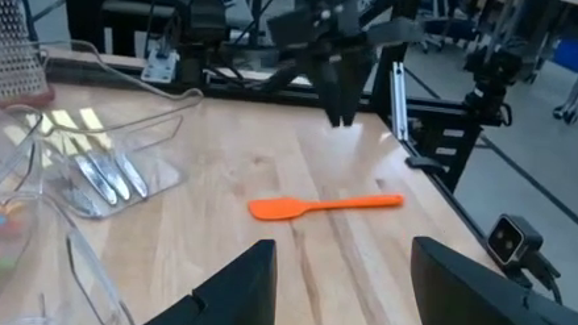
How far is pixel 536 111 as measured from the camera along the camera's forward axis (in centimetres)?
357.3

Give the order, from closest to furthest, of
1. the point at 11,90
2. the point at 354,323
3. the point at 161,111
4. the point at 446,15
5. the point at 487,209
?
the point at 354,323 < the point at 11,90 < the point at 161,111 < the point at 487,209 < the point at 446,15

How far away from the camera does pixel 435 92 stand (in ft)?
10.863

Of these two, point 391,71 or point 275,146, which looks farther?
point 391,71

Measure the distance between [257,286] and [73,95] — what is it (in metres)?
0.689

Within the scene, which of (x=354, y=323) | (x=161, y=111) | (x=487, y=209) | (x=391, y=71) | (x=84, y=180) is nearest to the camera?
(x=354, y=323)

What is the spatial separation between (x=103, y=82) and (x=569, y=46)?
3948 mm

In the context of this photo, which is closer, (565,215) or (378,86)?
(378,86)

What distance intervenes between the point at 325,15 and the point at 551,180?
8.462 feet

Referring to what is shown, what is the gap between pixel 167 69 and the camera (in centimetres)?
77.6

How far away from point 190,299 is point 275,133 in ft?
1.963

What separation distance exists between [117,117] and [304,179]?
29.4 centimetres

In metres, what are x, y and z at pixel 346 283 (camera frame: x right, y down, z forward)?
(0.056, 0.117, 0.406)

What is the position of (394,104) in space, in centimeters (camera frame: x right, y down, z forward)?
(19.2, -10.5, 77.2)

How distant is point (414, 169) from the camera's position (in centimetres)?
63.6

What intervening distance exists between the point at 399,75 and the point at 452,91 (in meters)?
2.887

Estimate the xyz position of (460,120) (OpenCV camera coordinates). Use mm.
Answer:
(344, -84, 848)

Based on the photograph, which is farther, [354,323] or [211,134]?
[211,134]

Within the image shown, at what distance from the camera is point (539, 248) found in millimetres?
434

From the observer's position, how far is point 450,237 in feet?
1.632

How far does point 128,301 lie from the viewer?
352 mm

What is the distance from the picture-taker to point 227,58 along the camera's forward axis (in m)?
0.785

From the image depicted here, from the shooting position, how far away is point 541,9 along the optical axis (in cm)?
71.3
